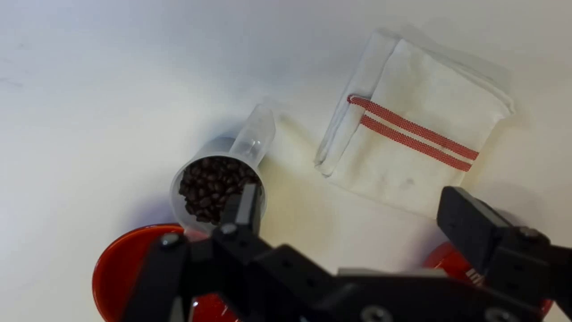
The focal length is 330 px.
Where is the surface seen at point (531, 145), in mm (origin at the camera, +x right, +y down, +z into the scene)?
(296, -20, 396)

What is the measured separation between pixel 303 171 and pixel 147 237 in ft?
0.612

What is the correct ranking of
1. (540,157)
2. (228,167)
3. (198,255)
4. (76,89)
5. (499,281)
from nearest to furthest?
1. (499,281)
2. (198,255)
3. (228,167)
4. (76,89)
5. (540,157)

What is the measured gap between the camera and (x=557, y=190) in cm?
42.1

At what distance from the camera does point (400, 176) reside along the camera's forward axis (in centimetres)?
37.1

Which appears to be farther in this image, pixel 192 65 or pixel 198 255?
pixel 192 65

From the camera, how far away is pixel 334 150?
0.348 metres

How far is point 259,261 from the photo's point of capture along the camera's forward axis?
93 mm

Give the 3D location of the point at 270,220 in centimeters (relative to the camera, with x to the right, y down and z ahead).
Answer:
(-2.0, 7.1, 39.7)

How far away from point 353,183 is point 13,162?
1.194ft

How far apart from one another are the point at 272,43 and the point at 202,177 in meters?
0.151

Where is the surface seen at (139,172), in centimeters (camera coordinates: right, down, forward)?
(-16.2, 1.2, 36.3)

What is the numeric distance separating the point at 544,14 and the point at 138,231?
479 millimetres

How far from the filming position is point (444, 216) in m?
0.153

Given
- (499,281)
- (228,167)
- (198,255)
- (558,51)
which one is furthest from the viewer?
(558,51)

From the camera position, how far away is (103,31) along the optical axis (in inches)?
12.31

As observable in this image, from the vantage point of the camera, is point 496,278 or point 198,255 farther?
point 198,255

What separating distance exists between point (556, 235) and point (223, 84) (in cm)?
47.7

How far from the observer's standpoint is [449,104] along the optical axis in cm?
35.5

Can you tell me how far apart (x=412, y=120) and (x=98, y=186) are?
1.159ft

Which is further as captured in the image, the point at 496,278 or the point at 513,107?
the point at 513,107

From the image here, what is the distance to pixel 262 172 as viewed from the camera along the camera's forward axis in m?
0.375

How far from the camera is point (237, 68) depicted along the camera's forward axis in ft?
1.099
